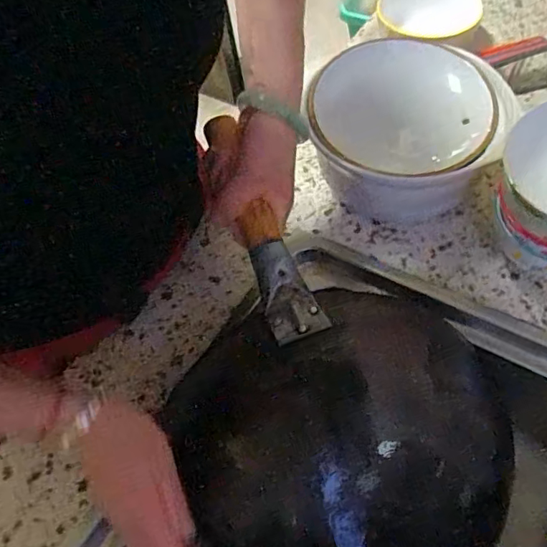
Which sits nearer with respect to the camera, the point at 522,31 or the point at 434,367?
the point at 434,367

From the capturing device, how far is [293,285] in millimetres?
441

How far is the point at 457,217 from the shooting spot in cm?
54.7

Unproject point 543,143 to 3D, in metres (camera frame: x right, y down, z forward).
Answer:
(0.231, -0.111, 0.435)

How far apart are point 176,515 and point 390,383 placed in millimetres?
185

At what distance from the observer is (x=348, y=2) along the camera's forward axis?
91.9cm

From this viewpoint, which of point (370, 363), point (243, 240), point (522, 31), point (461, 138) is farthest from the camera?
point (522, 31)

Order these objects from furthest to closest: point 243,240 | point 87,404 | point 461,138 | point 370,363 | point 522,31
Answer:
point 522,31
point 461,138
point 243,240
point 370,363
point 87,404

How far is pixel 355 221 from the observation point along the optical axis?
56.3cm

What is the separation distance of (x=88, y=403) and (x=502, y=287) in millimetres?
382

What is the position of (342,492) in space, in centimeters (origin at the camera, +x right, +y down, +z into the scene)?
(5.2, 16.5, 38.2)

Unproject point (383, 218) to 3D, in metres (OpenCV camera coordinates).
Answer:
(0.120, -0.059, 0.558)

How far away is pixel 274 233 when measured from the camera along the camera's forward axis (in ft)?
1.468

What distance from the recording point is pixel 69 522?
0.429 m

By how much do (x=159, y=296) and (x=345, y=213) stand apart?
0.704 feet

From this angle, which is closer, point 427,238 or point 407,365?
point 407,365

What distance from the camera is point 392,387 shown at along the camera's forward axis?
405 mm

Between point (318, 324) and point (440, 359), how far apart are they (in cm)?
11.3

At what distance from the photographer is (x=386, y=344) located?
1.405ft

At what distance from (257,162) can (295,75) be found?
3.01 inches

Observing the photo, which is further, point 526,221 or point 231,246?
point 231,246

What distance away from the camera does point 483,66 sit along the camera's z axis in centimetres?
53.9

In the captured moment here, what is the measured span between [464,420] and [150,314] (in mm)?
310
